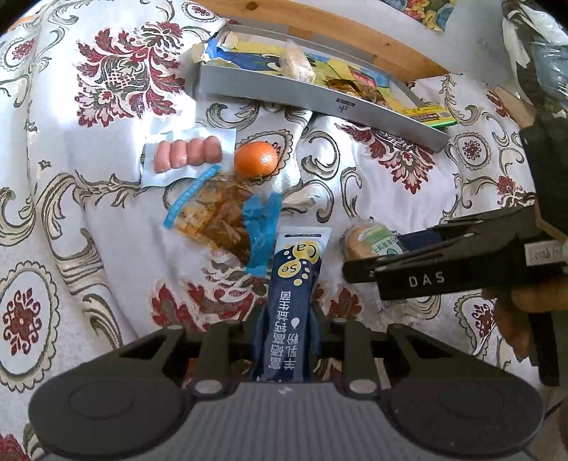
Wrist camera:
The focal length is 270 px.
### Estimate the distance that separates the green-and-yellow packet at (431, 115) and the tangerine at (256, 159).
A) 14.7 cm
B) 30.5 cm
B

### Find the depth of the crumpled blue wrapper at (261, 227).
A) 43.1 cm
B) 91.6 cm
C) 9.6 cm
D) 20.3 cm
D

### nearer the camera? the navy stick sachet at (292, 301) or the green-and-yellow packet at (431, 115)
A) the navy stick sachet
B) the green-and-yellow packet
A

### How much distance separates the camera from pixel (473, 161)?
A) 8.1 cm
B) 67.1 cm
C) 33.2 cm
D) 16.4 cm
C

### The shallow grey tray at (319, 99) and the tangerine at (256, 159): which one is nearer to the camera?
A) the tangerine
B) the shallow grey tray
A

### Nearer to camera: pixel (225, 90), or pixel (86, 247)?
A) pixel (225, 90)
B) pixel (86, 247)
B

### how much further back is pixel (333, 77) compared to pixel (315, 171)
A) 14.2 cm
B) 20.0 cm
A

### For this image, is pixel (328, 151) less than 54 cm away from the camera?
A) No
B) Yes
B

